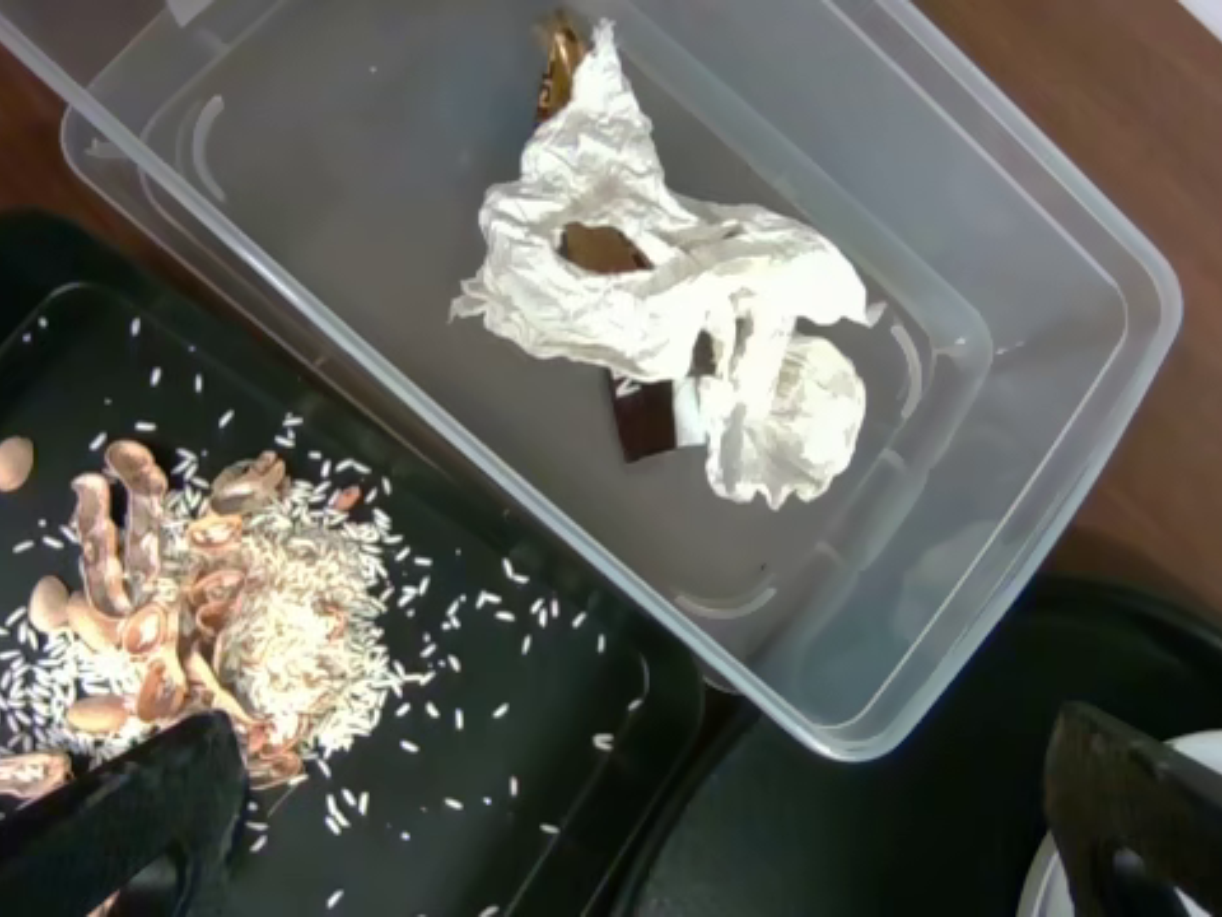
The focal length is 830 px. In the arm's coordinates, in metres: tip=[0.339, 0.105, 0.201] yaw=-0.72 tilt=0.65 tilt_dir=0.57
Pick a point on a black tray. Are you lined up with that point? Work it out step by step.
Black tray: pixel (1, 355)
Where the gripper would land if it went straight down: (525, 644)
Offset right in the image ~ -0.177 m
Offset up in the image ~ 0.093 m
Image right, in the arm's axes = (cos(yaw), sin(yaw)) = (cos(-0.72), sin(-0.72)) = (0.752, -0.659)
Image up, in the arm's axes = (-sin(yaw), cos(yaw)) = (0.659, 0.752)
Move = offset right * image right + offset up * image up = -0.177 * (0.752, -0.659) + 0.093 * (0.659, 0.752) = (-0.072, 0.187) m
Goal = tip + move = (0.339, 0.105) + (-0.072, 0.187) = (0.267, 0.292) m
Length of the move = sqrt((-0.072)**2 + 0.187**2) = 0.200 m
Lined up (within 0.02 m)? 0.200 >= 0.02, so no
